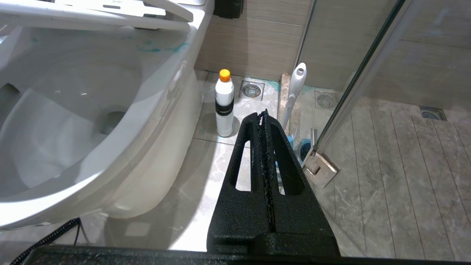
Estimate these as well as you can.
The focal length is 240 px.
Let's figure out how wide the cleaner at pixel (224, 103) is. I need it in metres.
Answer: 0.059 m
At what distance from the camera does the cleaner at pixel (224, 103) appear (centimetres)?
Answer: 73.9 cm
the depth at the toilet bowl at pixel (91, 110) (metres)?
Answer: 0.632 m
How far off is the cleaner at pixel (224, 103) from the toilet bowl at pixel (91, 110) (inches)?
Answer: 14.4 in
